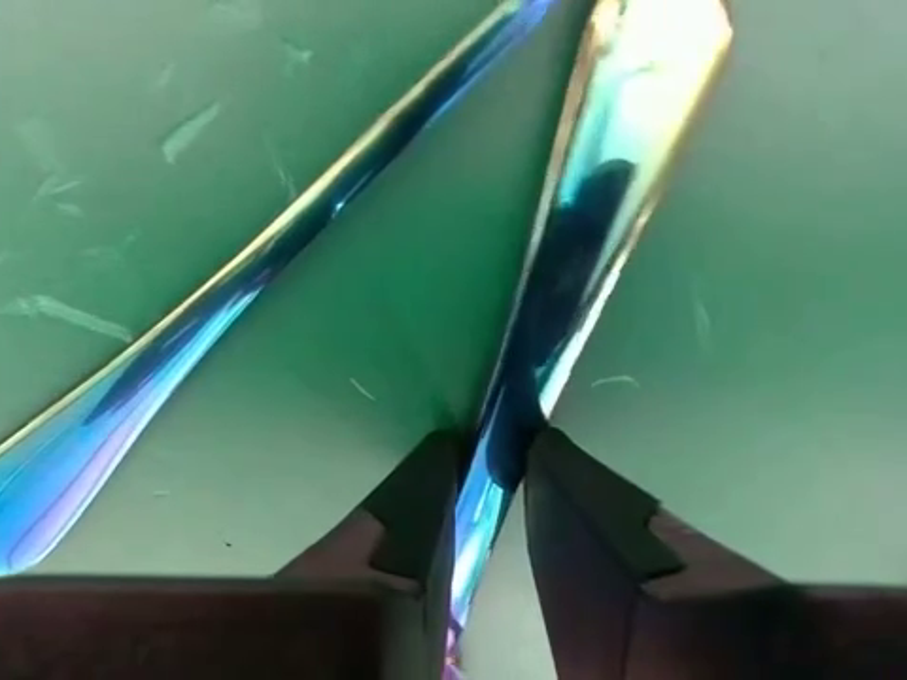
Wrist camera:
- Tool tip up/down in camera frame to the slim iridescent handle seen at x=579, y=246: Up.
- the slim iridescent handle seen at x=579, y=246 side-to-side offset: Right by 0.4 inches.
